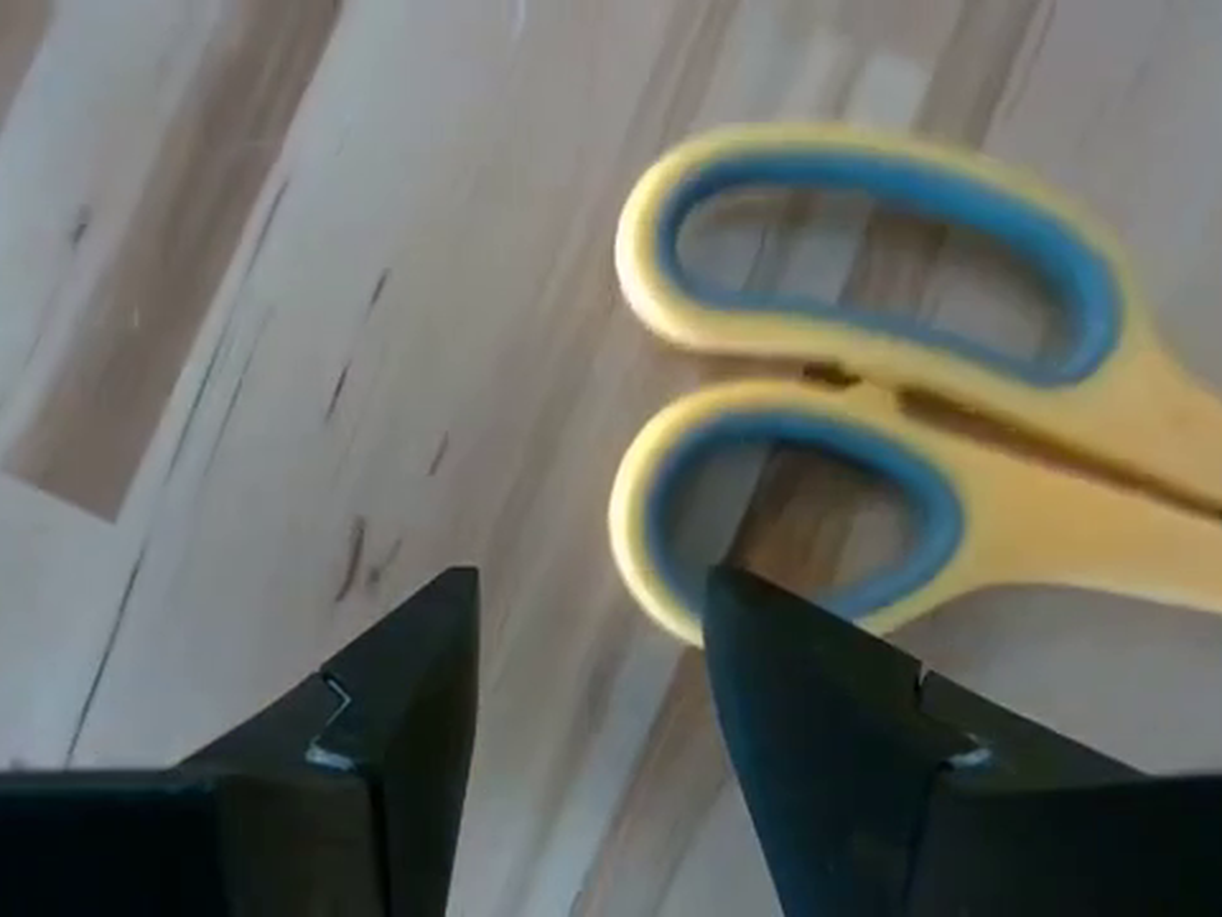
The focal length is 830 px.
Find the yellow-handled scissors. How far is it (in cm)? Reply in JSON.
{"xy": [1179, 513], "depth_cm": 11.2}
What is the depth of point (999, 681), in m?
0.12
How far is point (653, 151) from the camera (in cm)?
13.5
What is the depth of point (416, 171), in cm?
13.9
